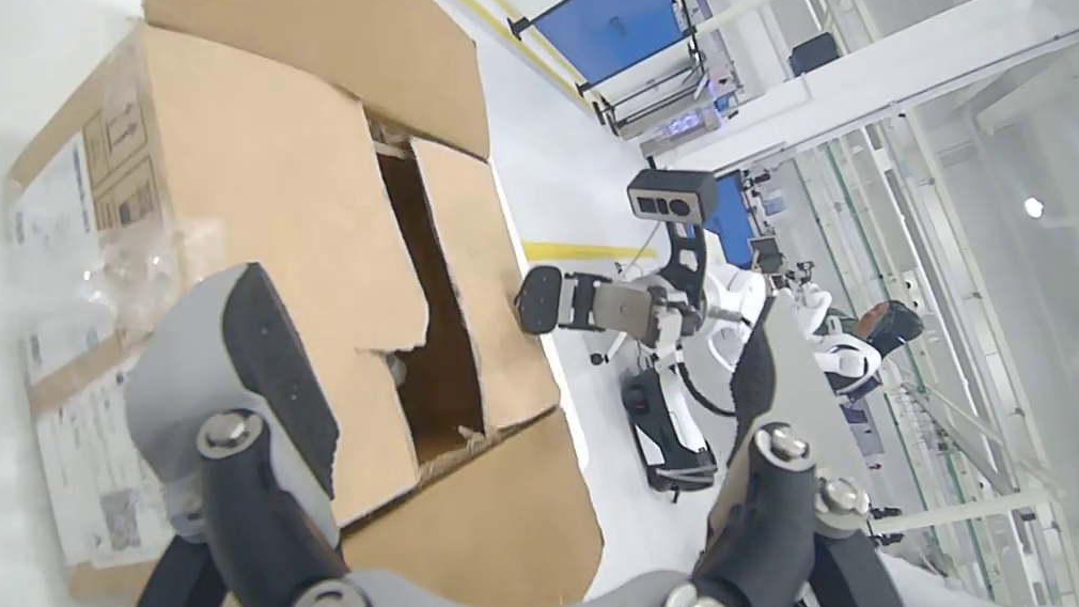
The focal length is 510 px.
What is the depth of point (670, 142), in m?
5.895
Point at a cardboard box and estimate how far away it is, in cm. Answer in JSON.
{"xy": [220, 140], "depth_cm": 22.5}
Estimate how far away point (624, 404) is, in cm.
291.4
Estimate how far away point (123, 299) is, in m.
0.212
